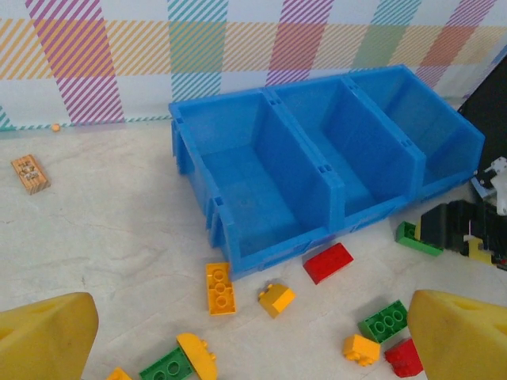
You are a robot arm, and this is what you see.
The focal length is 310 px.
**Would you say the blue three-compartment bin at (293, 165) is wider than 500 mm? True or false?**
false

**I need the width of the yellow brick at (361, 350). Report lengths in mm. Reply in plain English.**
Something like 28 mm.

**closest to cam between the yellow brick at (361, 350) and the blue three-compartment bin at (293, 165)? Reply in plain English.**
It's the yellow brick.

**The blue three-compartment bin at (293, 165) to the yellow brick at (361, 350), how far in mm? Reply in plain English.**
Best guess: 244 mm.

